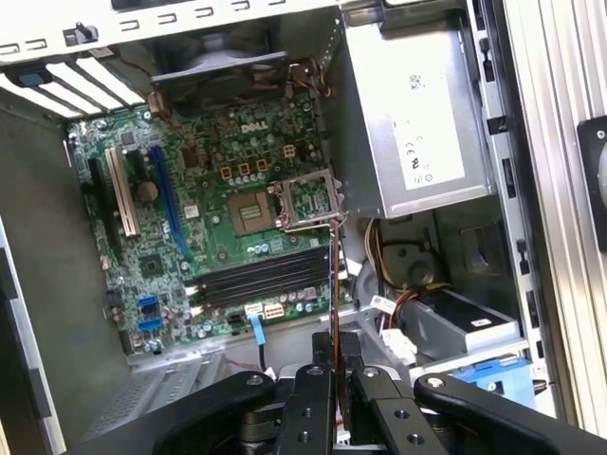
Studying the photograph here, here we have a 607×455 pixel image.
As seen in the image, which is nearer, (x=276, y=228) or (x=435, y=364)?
(x=435, y=364)

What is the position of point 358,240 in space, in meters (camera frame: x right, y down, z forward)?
(0.058, 0.009, 0.405)

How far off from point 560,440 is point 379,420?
3.7 cm

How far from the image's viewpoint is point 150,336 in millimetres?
382

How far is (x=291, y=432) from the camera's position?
0.08 metres

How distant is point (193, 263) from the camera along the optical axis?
383 mm

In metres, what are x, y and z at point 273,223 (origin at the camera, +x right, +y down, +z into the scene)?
(-0.031, -0.009, 0.387)

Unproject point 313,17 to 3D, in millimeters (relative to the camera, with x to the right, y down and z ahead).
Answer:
(6, -139, 241)

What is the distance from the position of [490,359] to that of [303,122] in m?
0.27

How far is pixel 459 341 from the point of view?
0.895 feet

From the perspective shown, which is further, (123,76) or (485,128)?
(123,76)

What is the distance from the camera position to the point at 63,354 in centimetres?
28.5

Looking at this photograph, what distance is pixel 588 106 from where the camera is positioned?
425 millimetres

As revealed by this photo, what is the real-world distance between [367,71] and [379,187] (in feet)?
0.25

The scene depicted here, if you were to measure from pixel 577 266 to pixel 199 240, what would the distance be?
1.402ft

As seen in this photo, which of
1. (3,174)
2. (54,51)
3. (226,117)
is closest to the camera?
(54,51)

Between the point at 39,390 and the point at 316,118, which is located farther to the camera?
the point at 316,118

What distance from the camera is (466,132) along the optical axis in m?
0.25

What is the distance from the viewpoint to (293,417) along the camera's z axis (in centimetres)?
8.9

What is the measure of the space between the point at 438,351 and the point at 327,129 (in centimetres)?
23.4

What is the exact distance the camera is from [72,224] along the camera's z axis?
13.54 inches

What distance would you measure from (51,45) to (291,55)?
0.541 ft

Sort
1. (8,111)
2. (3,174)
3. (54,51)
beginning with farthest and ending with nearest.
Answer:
(8,111) → (3,174) → (54,51)
